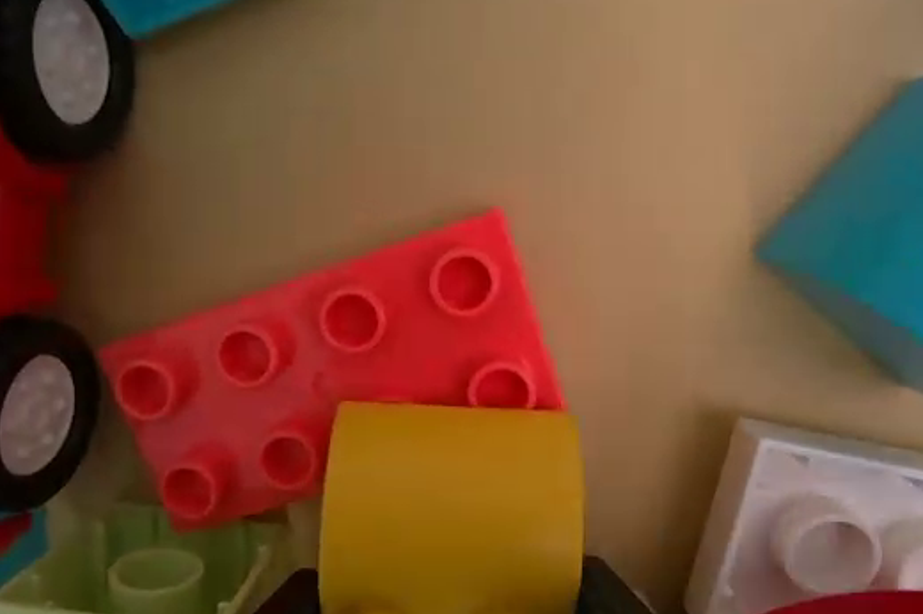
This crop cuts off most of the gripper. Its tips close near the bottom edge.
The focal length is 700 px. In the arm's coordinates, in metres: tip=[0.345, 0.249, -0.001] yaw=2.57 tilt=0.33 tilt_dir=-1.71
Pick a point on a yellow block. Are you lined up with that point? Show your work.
Yellow block: at (453, 494)
Spot straight below the gripper: (448, 602)
Error right in the picture ≈ 0.002 m
Error up in the picture ≈ 0.019 m
Picture right, in the arm's axes = (cos(yaw), sin(yaw)) = (cos(2.57), sin(2.57)) = (-0.841, 0.541)
Picture up, in the arm's axes = (-sin(yaw), cos(yaw)) = (-0.541, -0.841)
Move = error right × picture right + error up × picture up = 0.002 × (-0.841, 0.541) + 0.019 × (-0.541, -0.841) = (-0.012, -0.015) m
Target = tip + move = (0.345, 0.249) + (-0.012, -0.015) = (0.333, 0.234) m
Length of the move = √((-0.012)² + (-0.015)²) = 0.019 m
Lined up (within 0.02 m)? 0.019 < 0.02, so yes
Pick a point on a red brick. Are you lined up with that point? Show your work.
Red brick: at (315, 364)
Spot straight below the gripper: (448, 602)
Error right in the picture ≈ -0.021 m
Error up in the picture ≈ 0.032 m
Picture right, in the arm's axes = (cos(yaw), sin(yaw)) = (cos(2.57), sin(2.57)) = (-0.841, 0.541)
Picture up, in the arm's axes = (-sin(yaw), cos(yaw)) = (-0.541, -0.841)
Move = error right × picture right + error up × picture up = -0.021 × (-0.841, 0.541) + 0.032 × (-0.541, -0.841) = (0.000, -0.038) m
Target = tip + move = (0.345, 0.249) + (0.000, -0.038) = (0.345, 0.211) m
Length of the move = √(0.000² + (-0.038)²) = 0.038 m
Lined up (within 0.02 m)? 0.038 ≥ 0.02, so no
